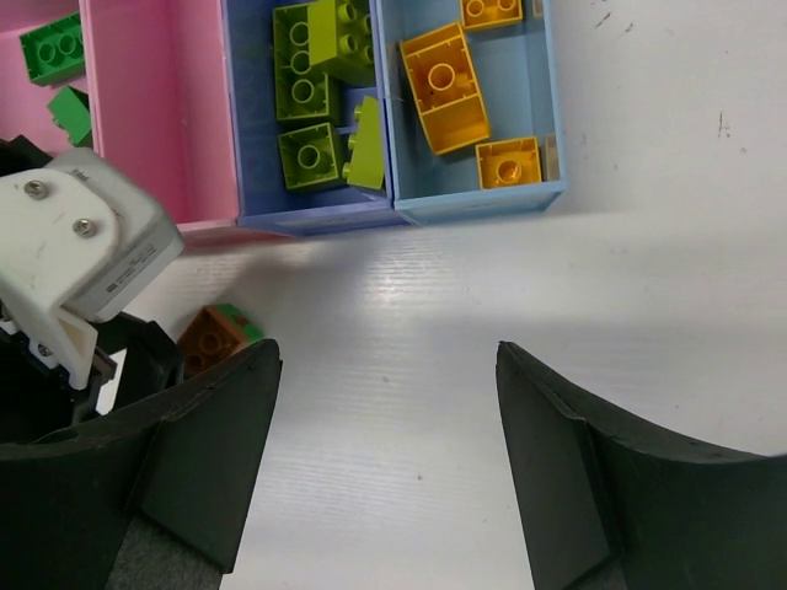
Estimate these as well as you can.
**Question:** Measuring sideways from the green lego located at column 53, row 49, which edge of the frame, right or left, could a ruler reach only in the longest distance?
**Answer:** right

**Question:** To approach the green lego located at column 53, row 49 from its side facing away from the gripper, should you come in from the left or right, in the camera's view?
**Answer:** left

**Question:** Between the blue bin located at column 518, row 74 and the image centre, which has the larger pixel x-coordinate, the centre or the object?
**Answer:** the object

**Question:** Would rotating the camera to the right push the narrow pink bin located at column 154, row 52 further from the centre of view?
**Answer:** yes

